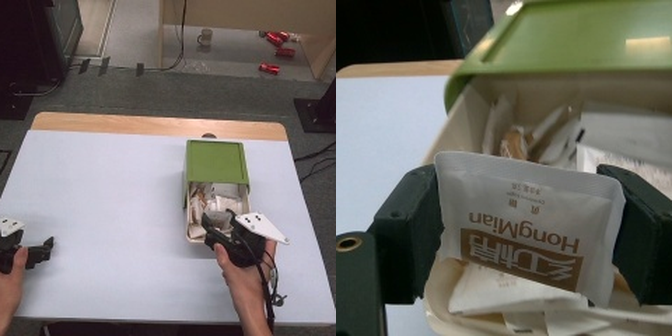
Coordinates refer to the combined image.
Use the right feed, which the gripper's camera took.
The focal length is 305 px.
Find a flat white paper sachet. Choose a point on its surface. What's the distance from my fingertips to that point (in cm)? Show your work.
Where the fingertips would meet: at (517, 191), depth ~ 11.2 cm
Flat white paper sachet: at (527, 227), depth ~ 8.7 cm
Forward = object depth - fingertip depth = 8.7 - 11.2 = -2.5 cm
Right of the fingertips ~ 0.1 cm
Down from the fingertips ~ 0.9 cm
Straight-line distance = sqrt(forward**2 + right**2 + down**2) = sqrt((-2.5)**2 + 0.1**2 + 0.9**2) = 2.7 cm
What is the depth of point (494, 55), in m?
0.181
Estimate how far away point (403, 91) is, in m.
0.459
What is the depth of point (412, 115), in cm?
40.1
